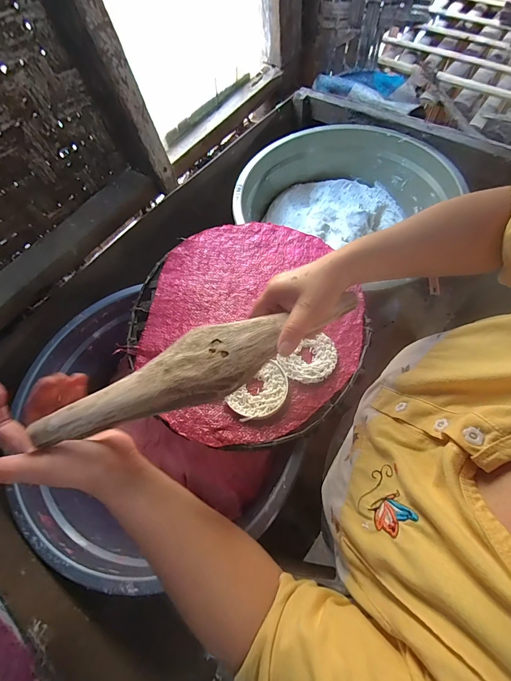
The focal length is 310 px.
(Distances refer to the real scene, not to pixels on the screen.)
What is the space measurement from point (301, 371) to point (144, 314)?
259 millimetres

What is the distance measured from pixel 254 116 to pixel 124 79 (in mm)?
500

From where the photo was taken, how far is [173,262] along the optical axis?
0.522 meters

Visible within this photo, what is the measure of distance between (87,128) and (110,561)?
713 mm

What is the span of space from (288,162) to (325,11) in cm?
38.7

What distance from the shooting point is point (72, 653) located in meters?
0.295

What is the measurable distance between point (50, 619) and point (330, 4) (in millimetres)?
1160

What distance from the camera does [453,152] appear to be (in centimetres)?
58.0

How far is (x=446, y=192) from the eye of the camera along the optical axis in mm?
590

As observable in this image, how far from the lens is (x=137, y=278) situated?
650 millimetres

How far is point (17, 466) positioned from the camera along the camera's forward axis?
228mm

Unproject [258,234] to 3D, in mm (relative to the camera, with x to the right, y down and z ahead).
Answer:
(4, -178, 529)

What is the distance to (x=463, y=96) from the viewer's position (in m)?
0.727

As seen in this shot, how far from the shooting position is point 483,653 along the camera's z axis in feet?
0.511

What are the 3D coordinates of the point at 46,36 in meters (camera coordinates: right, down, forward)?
(-0.317, -0.462, 0.475)

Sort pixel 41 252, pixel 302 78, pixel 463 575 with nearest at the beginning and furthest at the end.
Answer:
pixel 463 575 < pixel 41 252 < pixel 302 78

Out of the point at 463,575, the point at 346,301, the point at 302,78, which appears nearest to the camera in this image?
the point at 463,575

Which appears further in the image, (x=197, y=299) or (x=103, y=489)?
(x=197, y=299)

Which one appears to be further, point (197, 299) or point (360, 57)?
point (360, 57)

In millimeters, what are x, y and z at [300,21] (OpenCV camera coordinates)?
(107, -757, 741)

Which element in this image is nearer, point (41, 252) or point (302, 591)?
point (302, 591)

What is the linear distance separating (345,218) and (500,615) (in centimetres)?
67.3

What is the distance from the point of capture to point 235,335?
0.295m
